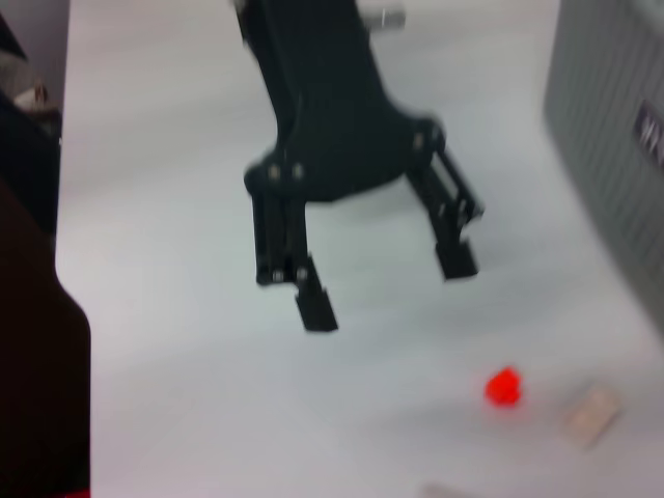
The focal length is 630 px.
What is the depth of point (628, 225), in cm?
34.1
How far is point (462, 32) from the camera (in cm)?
54.3
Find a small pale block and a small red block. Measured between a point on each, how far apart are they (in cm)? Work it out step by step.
Small pale block: pixel (591, 417), depth ~ 33.3 cm
Small red block: pixel (503, 388), depth ~ 33.7 cm
Gap across the image ~ 4.7 cm
Depth gap = 33.7 - 33.3 = 0.4 cm
Distance = sqrt(gap across the image**2 + depth gap**2) = sqrt(4.7**2 + 0.4**2) = 4.7 cm
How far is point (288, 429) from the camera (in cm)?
34.9
